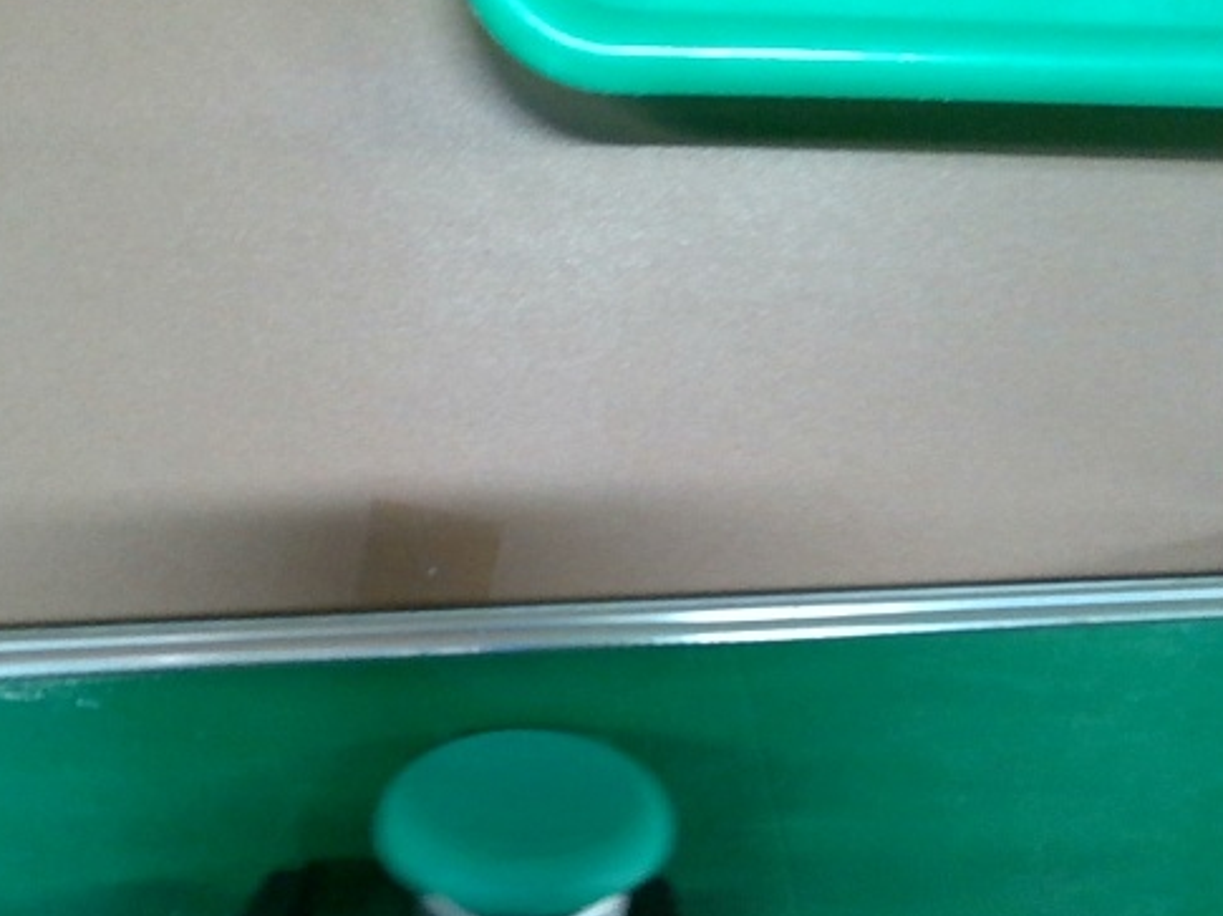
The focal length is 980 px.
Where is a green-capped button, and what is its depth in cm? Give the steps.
Pixel: (515, 823)
Endpoints: (374, 826), (672, 826)
Apparent size = 672 - 374 = 298 px
Actual size ≈ 4.1 cm
Distance from the camera = focal length · actual size / apparent size = 980 · 4.1 / 298 = 13.5 cm
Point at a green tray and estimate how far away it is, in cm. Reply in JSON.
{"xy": [1030, 34], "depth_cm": 18.7}
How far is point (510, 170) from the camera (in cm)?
20.0
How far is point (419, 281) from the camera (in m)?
0.205
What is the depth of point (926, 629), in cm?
15.0
